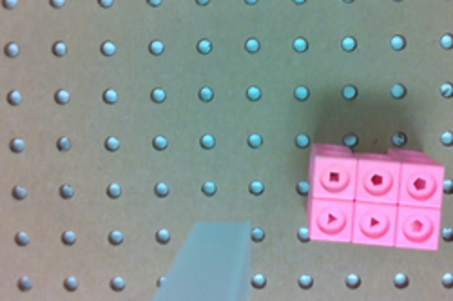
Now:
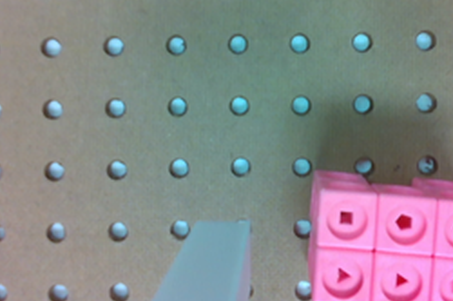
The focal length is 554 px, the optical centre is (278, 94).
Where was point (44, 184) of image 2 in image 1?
[104, 153]
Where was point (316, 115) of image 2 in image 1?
[313, 100]
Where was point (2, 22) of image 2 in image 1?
[69, 29]
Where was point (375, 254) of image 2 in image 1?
[355, 203]
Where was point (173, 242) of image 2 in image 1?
[203, 198]
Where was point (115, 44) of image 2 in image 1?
[157, 45]
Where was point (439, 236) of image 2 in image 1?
[402, 190]
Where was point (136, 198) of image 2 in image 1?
[175, 164]
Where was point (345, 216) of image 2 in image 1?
[333, 176]
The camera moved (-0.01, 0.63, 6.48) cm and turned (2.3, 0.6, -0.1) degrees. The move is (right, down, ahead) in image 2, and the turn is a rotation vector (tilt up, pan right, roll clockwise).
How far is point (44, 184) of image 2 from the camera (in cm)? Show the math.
Match in image 1: (104, 153)
Lens distortion: small
Corrected for the turn = (104, 153) rotated by (-2.3, -0.6, 0.1) degrees = (97, 176)
Shift in x = 97 - 44 = 53 px
Pixels from centre = 97 - 278 = -181 px
Depth = (focal length * move right - pixels from centre * move ahead) / shift = (554 * (-0.01) - (-181) * 6.48) / 53 = (-5.54 - (-1172.88)) / 53 = 1167.34 / 53 = 22.0 cm
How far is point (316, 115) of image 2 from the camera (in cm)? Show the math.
Match in image 1: (313, 100)
Lens distortion: small
Corrected for the turn = (313, 100) rotated by (-2.3, -0.6, 0.1) degrees = (307, 122)
Shift in x = 307 - 316 = -9 px, too small to triangulate
Depth ≈ 22.5 cm
